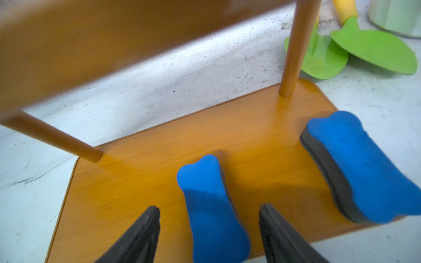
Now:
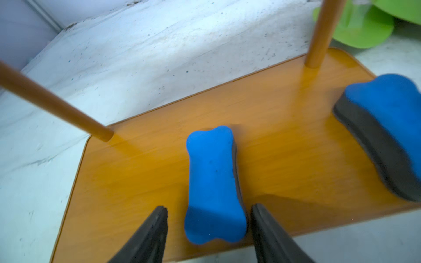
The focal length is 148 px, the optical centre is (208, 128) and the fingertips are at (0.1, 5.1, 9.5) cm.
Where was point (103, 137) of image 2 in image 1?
[92, 158]
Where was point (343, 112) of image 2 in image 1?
[307, 142]
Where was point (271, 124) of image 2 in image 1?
[250, 149]
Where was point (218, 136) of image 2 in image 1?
[206, 167]
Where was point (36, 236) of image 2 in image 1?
[24, 257]
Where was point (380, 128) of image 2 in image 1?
[332, 160]
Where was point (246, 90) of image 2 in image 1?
[227, 114]
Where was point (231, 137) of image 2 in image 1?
[218, 164]
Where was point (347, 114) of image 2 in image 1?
[309, 144]
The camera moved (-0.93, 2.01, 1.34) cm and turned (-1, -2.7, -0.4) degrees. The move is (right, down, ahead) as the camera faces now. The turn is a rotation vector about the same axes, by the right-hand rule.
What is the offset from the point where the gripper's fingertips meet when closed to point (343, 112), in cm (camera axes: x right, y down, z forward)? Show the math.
Same point in image 1: (307, 142)
Lens distortion: small, but non-square pixels can throw off triangulation
Depth: about 10.7 cm
Right of the camera = (x - centre x) * depth / focal length = (343 - 208) * 10.7 / 148 = 9.8 cm
Down from the camera = (y - centre y) * depth / focal length = (112 - 128) * 10.7 / 148 = -1.2 cm
From the fingertips = (right, down, depth) - fingertips = (9.8, -1.2, 10.7) - (0.1, 5.1, 9.5) = (9.7, -6.3, 1.2) cm
If I closed now, would that point be between the fingertips? no
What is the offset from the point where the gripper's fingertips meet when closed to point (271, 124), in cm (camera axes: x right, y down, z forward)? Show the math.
Same point in image 1: (250, 149)
Lens distortion: small
Corrected for the turn = (250, 149) rotated by (1, 2.7, 0.4) degrees = (257, 147)
Disparity in y = 147 - 124 = 23 px
Pixels from centre = 147 - 128 = 19 px
Depth = (focal length * move down - pixels from centre * move ahead) / disparity = (148 * 2.01 - 19 * 1.34) / 23 = (297.48 - 25.46) / 23 = 272.02 / 23 = 11.8 cm
Right of the camera = (x - centre x) * depth / focal length = (271 - 208) * 11.8 / 148 = 5.0 cm
Down from the camera = (y - centre y) * depth / focal length = (124 - 128) * 11.8 / 148 = -0.3 cm
From the fingertips = (right, down, depth) - fingertips = (5.0, -0.3, 11.8) - (0.1, 5.1, 9.5) = (4.9, -5.4, 2.3) cm
If I closed now, would that point be between the fingertips? no
